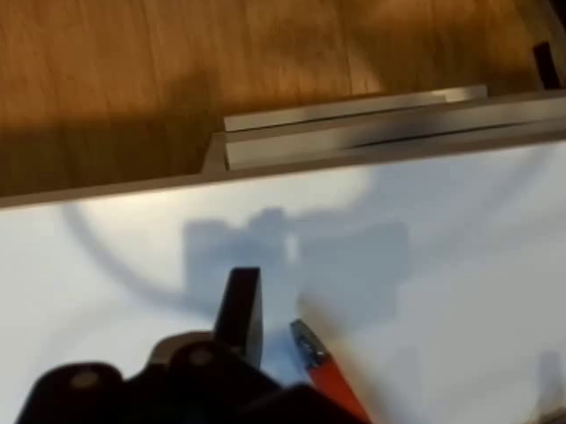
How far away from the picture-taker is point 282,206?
220 millimetres

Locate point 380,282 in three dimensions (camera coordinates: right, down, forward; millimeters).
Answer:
(35, 25, 227)

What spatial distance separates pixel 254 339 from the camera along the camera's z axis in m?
0.14

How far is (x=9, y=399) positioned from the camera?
8.80 inches

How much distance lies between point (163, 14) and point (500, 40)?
0.51 m

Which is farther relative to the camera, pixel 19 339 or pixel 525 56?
pixel 525 56

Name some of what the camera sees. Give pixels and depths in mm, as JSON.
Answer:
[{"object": "wooden floor", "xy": [51, 29], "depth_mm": 939}]

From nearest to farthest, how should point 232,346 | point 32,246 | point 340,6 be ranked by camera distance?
point 232,346, point 32,246, point 340,6

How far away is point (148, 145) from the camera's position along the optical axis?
97.4cm

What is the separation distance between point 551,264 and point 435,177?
5.5 cm

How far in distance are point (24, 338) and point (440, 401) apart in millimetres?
148

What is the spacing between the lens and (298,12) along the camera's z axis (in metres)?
0.96

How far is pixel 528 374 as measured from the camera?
238mm

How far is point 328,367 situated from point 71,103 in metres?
0.83

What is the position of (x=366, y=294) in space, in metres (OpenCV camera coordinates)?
(0.030, 0.029, 0.228)

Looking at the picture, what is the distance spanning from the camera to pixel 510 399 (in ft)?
0.78

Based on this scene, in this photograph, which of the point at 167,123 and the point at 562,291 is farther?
the point at 167,123

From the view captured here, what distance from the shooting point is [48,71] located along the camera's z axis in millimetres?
948
